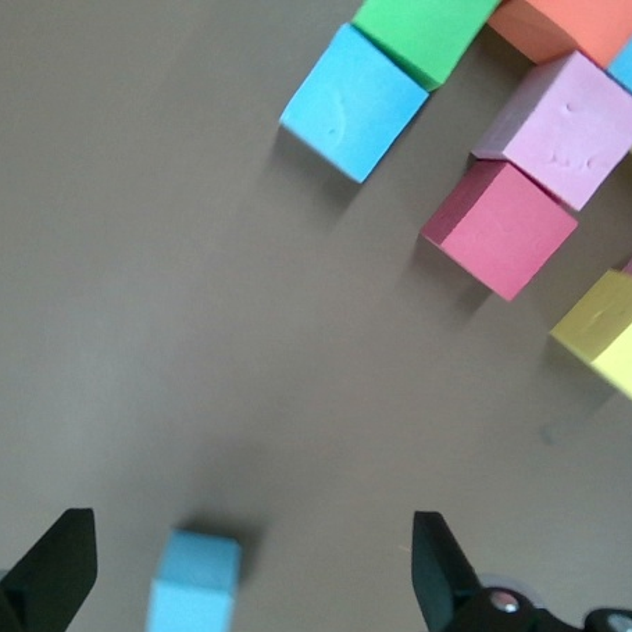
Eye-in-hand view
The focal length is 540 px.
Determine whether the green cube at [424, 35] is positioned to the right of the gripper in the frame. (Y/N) Y
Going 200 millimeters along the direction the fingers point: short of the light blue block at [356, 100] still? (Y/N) N
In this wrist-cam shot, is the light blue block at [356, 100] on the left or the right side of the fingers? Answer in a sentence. With the gripper as reference, the light blue block at [356, 100] sits to the right.
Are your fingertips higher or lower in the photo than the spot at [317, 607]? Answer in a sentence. The fingertips are higher in the photo.
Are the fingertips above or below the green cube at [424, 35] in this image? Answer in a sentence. The fingertips appear below the green cube at [424, 35] in the image.
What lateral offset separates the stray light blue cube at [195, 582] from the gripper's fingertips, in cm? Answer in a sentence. The off-center distance of the stray light blue cube at [195, 582] from the gripper centerline is 6.1 centimeters to the left.
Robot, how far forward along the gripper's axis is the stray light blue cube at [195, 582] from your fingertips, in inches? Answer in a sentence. For the fingertips to be even with the stray light blue cube at [195, 582], the arm must advance 9.2 inches.
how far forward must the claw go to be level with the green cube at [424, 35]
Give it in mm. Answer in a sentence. Measured along the approach axis, the fingertips are short of the green cube at [424, 35] by 140 millimeters.
